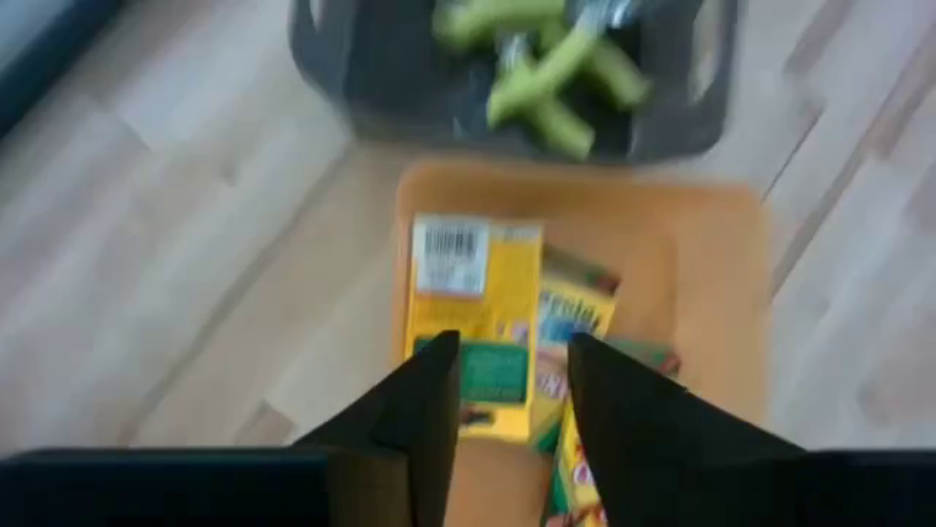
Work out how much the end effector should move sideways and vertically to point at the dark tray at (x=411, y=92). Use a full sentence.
Relative to where the gripper currently aims, the dark tray lies 4.4 cm to the left and 5.8 cm up.
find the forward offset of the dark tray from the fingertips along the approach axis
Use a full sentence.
The forward distance from the fingertips along the tool axis to the dark tray is 18.2 cm.
